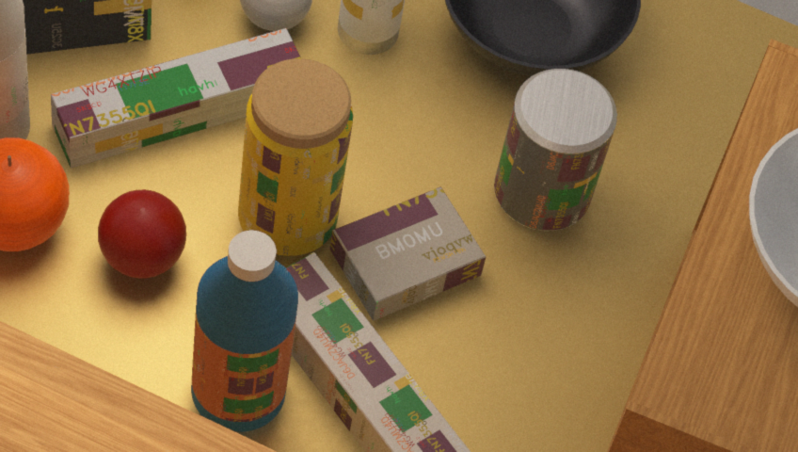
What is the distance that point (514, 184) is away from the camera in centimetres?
161.6

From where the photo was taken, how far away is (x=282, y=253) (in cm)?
160.5

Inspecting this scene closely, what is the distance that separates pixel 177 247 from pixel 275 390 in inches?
5.24

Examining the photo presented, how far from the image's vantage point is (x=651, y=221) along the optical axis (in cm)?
166.5

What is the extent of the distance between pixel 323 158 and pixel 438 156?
0.607 ft

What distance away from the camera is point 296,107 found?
150.0 centimetres

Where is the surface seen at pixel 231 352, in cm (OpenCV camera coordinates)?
(-10.9, 8.2, 144.1)

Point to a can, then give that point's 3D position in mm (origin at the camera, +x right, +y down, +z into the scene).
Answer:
(554, 149), at (110, -54, 1560)

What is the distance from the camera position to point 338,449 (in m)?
1.53

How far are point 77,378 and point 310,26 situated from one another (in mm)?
761

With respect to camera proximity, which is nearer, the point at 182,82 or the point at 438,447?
the point at 438,447

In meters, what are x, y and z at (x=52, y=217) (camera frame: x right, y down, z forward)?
(-0.243, -0.006, 1.554)

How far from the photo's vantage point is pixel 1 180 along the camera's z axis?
60.48 inches

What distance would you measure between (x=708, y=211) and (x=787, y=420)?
0.15 metres

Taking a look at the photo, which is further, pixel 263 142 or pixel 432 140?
pixel 432 140

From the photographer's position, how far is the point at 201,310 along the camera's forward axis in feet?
4.70

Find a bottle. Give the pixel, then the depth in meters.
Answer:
(244, 335), 1.424 meters

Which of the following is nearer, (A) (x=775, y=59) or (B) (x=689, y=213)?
(A) (x=775, y=59)

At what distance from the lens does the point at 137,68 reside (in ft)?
5.55
